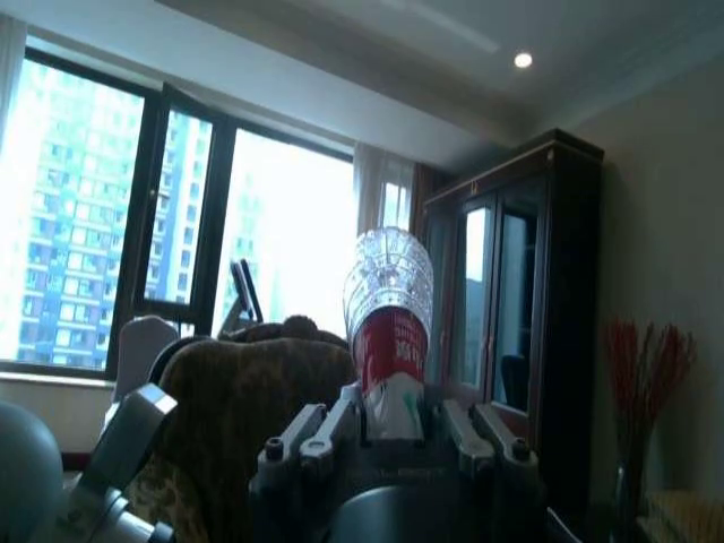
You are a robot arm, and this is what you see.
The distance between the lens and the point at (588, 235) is 1834mm.
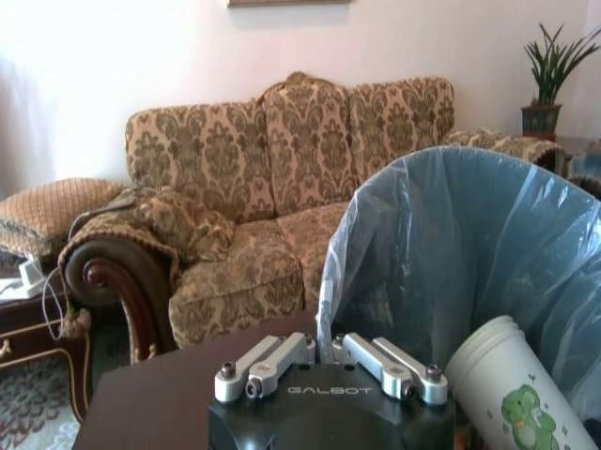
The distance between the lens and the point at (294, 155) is 1881mm.
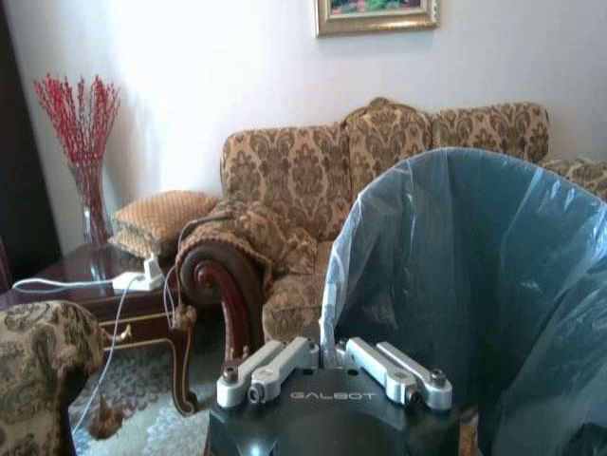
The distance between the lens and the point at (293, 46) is 2063mm.
